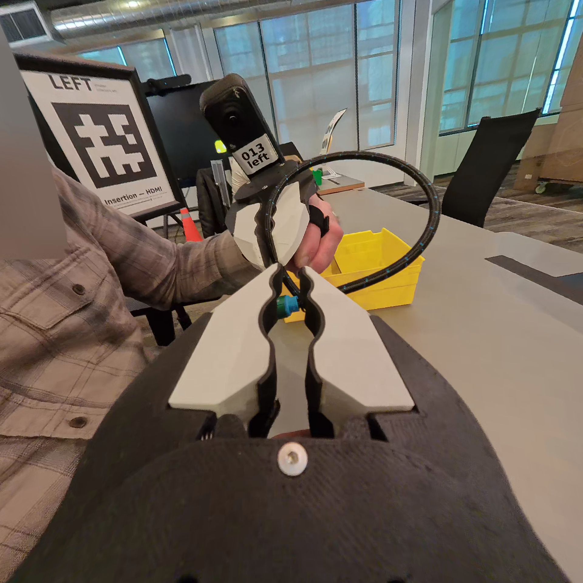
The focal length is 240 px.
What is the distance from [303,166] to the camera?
8.06 inches

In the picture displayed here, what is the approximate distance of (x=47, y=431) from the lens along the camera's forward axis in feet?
0.643

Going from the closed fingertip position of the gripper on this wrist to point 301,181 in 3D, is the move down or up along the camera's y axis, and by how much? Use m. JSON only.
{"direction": "up", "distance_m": 0.080}

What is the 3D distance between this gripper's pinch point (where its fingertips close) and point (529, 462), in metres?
0.320

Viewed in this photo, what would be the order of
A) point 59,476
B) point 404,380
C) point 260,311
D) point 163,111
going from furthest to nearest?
point 163,111 → point 59,476 → point 260,311 → point 404,380

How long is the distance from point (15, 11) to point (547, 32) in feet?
23.730

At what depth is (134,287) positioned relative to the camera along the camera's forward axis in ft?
1.291

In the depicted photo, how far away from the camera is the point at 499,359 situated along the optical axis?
0.357 m

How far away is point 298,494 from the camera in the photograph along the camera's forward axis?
0.147ft

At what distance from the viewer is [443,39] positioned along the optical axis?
371.5cm

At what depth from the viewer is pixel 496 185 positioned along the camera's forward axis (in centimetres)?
97.4

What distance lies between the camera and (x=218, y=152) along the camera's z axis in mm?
3308

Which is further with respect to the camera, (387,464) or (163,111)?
(163,111)

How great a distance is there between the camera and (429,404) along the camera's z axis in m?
0.064

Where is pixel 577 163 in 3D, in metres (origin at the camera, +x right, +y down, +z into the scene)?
(3.071, -1.377, 2.625)

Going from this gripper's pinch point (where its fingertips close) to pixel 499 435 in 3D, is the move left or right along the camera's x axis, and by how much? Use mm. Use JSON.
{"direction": "right", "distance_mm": 231}

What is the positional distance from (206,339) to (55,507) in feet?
0.731

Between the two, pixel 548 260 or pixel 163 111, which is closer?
pixel 548 260

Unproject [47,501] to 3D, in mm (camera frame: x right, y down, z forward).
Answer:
(-177, 153, 178)

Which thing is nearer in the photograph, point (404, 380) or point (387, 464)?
point (387, 464)

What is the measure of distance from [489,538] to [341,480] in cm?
2.4

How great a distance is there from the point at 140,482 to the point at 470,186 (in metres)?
1.477

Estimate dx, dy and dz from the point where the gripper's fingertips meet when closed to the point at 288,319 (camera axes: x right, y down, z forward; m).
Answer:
(-0.006, 0.074, 0.357)

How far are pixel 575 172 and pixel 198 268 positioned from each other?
13.575 ft

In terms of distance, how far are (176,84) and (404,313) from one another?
3886mm

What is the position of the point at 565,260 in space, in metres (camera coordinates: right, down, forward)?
(0.615, -0.068, 0.549)

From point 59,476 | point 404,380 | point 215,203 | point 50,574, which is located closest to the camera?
point 50,574
